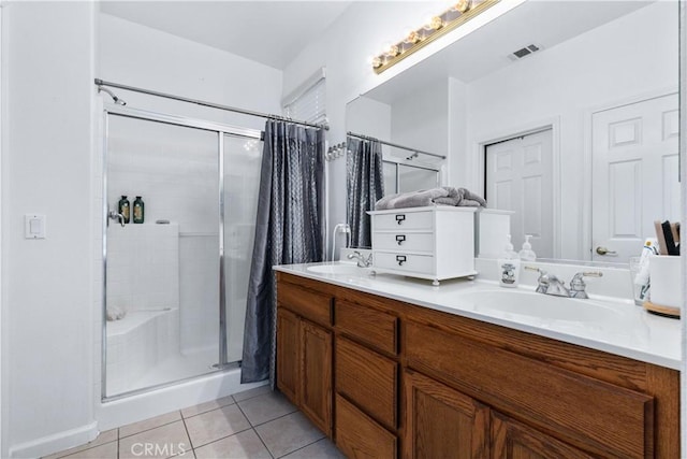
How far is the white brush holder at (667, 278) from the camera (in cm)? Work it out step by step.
Endpoints: (665, 255), (665, 306)
Physical span ≈ 12.7 cm
Span in the image = 306 - 255 = 51 px
Focal length ≈ 310 px
Depth = focal length · physical span / span in the image = 310 · 12.7 / 51 = 77.2 cm
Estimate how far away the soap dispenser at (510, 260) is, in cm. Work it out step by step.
Endpoints: (509, 233), (506, 287)
Physical span ≈ 21.0 cm
Span in the image = √((509 - 506)² + (287 - 233)²) = 54 px
Depth = focal length · physical span / span in the image = 310 · 21.0 / 54 = 120.6 cm
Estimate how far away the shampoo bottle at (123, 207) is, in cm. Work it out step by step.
Endpoints: (124, 195), (124, 223)
Physical span ≈ 23.6 cm
Span in the image = 223 - 195 = 28 px
Depth = focal length · physical span / span in the image = 310 · 23.6 / 28 = 261.3 cm
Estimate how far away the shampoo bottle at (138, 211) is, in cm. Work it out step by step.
Endpoints: (138, 195), (138, 223)
Physical span ≈ 23.8 cm
Span in the image = 223 - 195 = 28 px
Depth = focal length · physical span / span in the image = 310 · 23.8 / 28 = 263.5 cm
